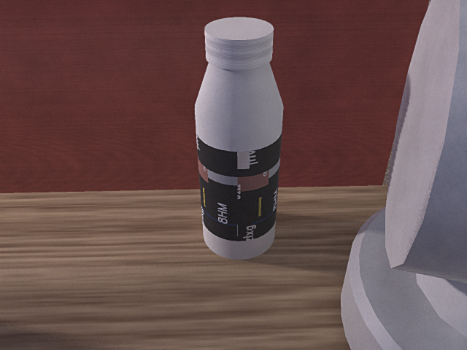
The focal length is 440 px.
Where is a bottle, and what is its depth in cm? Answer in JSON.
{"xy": [238, 138], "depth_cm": 19.8}
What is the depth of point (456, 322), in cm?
17.0
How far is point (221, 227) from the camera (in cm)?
23.5
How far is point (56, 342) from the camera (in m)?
0.207
